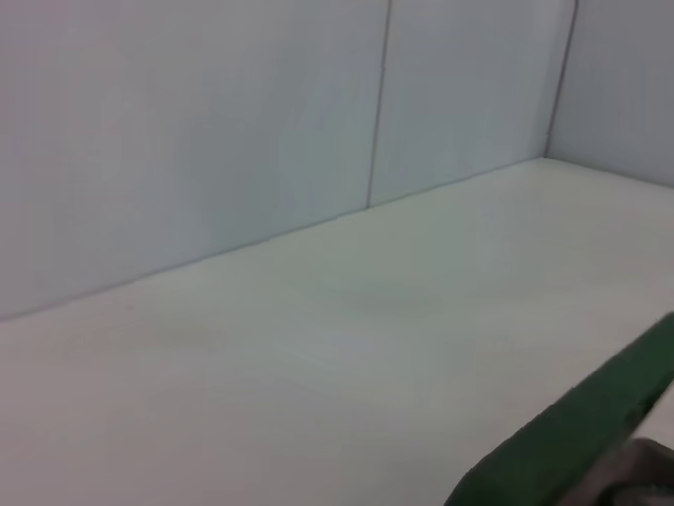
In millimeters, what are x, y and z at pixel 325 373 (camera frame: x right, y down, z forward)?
(-3, 63, 344)

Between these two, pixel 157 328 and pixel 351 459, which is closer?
pixel 351 459

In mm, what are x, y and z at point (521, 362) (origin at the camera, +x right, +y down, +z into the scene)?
(111, 61, 374)

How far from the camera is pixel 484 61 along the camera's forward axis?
67.1 centimetres

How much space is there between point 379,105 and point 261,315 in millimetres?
244

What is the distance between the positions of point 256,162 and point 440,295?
0.162 meters

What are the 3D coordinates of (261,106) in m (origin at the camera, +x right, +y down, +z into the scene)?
(-0.048, -0.105, 0.449)

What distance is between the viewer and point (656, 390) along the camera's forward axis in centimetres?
21.7

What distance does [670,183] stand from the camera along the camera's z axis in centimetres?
78.5

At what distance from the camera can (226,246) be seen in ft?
1.545

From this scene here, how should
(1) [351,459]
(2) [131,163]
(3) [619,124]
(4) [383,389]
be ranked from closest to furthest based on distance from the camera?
1. (1) [351,459]
2. (4) [383,389]
3. (2) [131,163]
4. (3) [619,124]

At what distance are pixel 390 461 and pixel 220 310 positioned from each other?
0.157 m

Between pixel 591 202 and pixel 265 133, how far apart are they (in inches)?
15.84

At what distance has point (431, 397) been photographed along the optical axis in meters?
0.332

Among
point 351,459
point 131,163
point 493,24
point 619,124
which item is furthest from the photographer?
point 619,124

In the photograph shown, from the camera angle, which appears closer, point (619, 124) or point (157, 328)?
point (157, 328)

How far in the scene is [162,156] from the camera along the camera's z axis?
1.315ft

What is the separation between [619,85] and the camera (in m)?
0.795

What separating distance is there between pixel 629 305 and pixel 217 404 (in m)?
0.307

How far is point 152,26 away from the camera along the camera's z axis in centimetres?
36.6

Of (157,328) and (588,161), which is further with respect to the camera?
(588,161)

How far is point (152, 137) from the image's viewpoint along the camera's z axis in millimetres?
390

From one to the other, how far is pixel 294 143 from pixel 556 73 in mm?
487
